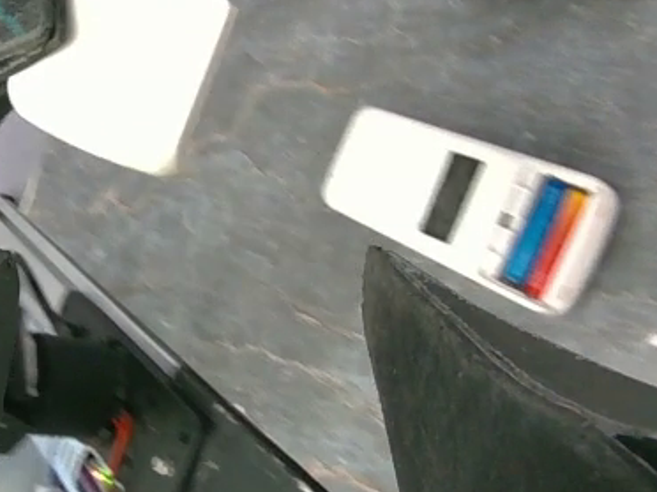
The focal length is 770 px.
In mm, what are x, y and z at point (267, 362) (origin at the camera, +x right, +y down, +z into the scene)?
(-34, 61, 412)

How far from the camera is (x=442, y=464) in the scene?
0.355ft

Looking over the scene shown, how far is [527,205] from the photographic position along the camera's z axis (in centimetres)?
31.2

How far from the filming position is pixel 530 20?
0.344m

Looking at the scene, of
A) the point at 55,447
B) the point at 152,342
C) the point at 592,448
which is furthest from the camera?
the point at 55,447

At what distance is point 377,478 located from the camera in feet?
1.153

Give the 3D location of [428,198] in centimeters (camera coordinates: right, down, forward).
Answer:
(4.1, -2.1, 34.0)

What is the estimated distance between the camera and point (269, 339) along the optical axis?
41.4 centimetres

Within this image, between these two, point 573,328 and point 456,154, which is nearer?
point 573,328

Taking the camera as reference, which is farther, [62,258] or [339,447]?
[62,258]

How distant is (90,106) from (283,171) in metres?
0.295

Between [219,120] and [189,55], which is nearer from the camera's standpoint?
[189,55]

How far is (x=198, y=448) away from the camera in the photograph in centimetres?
42.7

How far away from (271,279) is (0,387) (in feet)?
0.970

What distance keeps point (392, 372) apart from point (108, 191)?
477mm

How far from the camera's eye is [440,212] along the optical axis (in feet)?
1.094

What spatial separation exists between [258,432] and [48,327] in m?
0.239

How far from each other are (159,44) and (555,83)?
0.767ft

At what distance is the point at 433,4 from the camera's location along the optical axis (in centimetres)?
38.3

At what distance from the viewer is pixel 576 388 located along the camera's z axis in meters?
0.087

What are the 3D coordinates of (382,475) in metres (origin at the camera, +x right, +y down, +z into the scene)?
(0.021, 0.099, 0.350)

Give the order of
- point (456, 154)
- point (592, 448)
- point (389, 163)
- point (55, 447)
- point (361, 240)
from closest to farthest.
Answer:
1. point (592, 448)
2. point (456, 154)
3. point (389, 163)
4. point (361, 240)
5. point (55, 447)

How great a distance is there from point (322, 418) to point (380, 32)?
0.199 metres
